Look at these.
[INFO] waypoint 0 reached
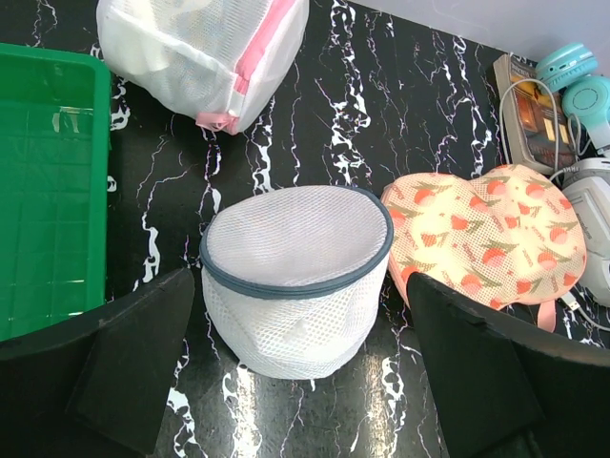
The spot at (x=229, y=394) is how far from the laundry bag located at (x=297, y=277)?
approximately 14.8 cm

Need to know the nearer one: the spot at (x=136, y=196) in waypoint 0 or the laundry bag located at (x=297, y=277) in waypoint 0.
the laundry bag located at (x=297, y=277) in waypoint 0

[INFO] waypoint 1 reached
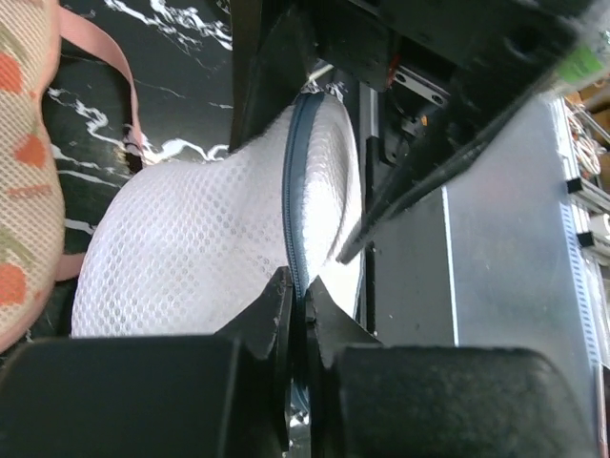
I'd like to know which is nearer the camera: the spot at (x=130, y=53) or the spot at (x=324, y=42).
the spot at (x=324, y=42)

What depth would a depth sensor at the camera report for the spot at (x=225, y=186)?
approximately 16.8 cm

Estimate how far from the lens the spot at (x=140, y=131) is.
approximately 28.9 cm

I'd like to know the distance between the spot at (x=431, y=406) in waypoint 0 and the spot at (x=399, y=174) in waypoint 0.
approximately 27.4 cm

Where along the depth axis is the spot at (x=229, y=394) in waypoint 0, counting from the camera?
approximately 33.2 cm

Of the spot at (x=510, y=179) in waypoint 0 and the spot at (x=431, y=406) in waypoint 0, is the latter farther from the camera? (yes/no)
no

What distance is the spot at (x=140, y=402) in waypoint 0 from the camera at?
approximately 10.1 cm

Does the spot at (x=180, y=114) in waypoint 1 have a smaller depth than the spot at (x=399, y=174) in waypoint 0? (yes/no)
yes

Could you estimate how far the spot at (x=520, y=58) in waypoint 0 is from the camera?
approximately 65.8 cm

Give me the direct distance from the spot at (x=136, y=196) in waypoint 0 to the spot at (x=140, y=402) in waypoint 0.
approximately 29.2 cm

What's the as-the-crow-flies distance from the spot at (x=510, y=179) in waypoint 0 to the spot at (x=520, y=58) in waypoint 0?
approximately 32.3 cm

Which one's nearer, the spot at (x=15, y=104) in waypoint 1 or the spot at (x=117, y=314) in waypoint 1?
the spot at (x=117, y=314) in waypoint 1

